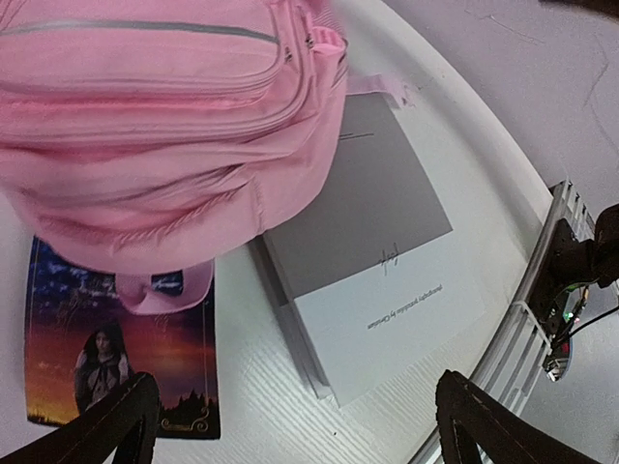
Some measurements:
Which is the closer of the two, the surface at (486, 127) or the surface at (119, 38)? Reply in plain English.
Answer:
The surface at (119, 38).
need distance the surface at (330, 406) to the surface at (279, 308)
Reply in plain English.
Answer:
Approximately 9.4 cm.
The surface at (279, 308) or the surface at (157, 126), farther from camera? Reply in plain English.
Answer:
I'd go with the surface at (279, 308).
How far off is the surface at (135, 317) from whoever took this picture? Reply in plain English.
Answer:
I'd say 20.0 cm.
Using depth, how far is the surface at (119, 38) from the surface at (157, 126)? Reply in plain English.
Answer:
Just about 8.3 cm.
Is it the surface at (63, 390) or the surface at (330, 406) that's farther from the camera? Reply in plain English.
Answer:
the surface at (330, 406)
